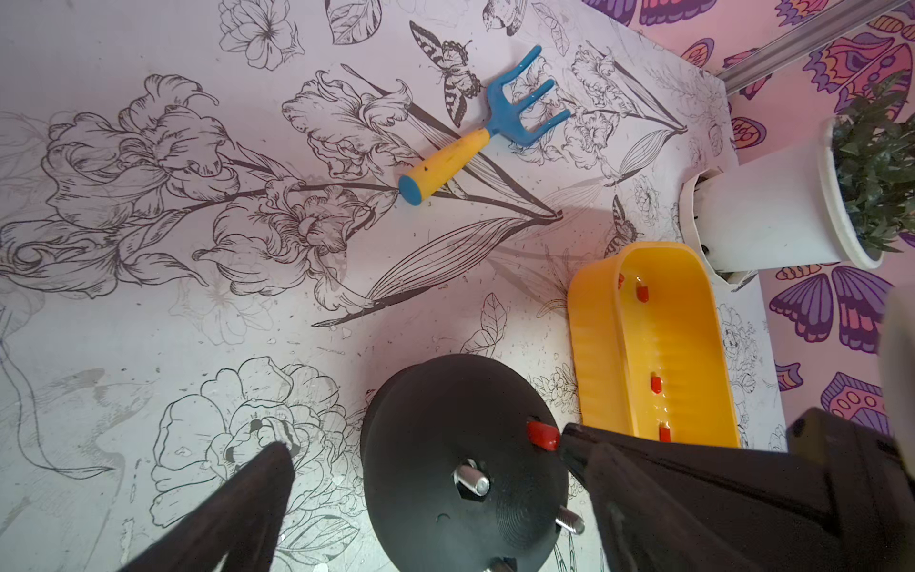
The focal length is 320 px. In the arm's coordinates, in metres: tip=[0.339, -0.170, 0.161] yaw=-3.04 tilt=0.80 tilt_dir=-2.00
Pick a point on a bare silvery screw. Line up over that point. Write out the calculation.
Bare silvery screw: pixel (468, 475)
Spot straight below the gripper: (343, 397)
Gap right in the picture ≈ 0.033 m
Gap up in the picture ≈ -0.019 m
Picture right, in the arm's axes = (cos(yaw), sin(yaw)) = (cos(-3.04), sin(-3.04)) = (-0.995, -0.101)
Picture up, in the arm's axes = (-sin(yaw), cos(yaw)) = (0.101, -0.995)
Move = gap right × picture right + gap up × picture up = 0.033 × (-0.995, -0.101) + (-0.019) × (0.101, -0.995) = (-0.035, 0.016) m
Goal = tip + move = (0.339, -0.170) + (-0.035, 0.016) = (0.304, -0.154) m
Distance to move = √((-0.035)² + 0.016²) = 0.038 m
Lined up before moving (within 0.02 m)? 0.038 ≥ 0.02, so no
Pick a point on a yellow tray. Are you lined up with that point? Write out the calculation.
Yellow tray: pixel (636, 340)
Spot straight below the gripper: (343, 397)
Gap right in the picture ≈ 0.334 m
Gap up in the picture ≈ 0.038 m
Picture right, in the arm's axes = (cos(yaw), sin(yaw)) = (cos(-3.04), sin(-3.04)) = (-0.995, -0.101)
Picture up, in the arm's axes = (-sin(yaw), cos(yaw)) = (0.101, -0.995)
Move = gap right × picture right + gap up × picture up = 0.334 × (-0.995, -0.101) + 0.038 × (0.101, -0.995) = (-0.328, -0.072) m
Goal = tip + move = (0.339, -0.170) + (-0.328, -0.072) = (0.011, -0.242) m
Distance to move = √((-0.328)² + (-0.072)²) = 0.336 m
Lined up (within 0.02 m)? 0.336 ≥ 0.02, so no
